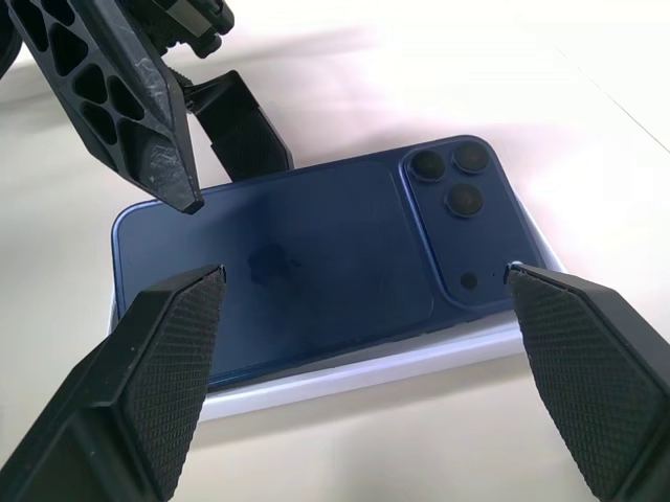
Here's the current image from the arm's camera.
* **camera range to point (x=468, y=350):** 151 mm
* **point (x=209, y=122)–point (x=579, y=350) distance:** 165 mm
* **lens-to-point (x=209, y=122) distance:** 183 mm
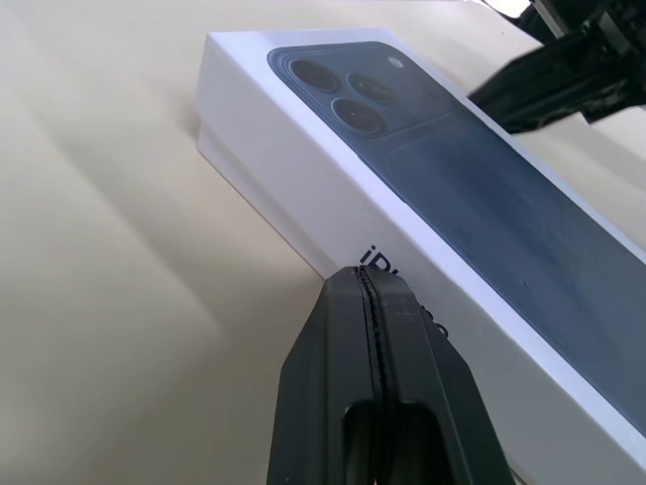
* **camera range to point (x=358, y=94):** 122 mm
* **point (x=522, y=167)–point (x=518, y=213) distance:** 31 mm
* **lens-to-point (x=522, y=167) distance:** 143 mm
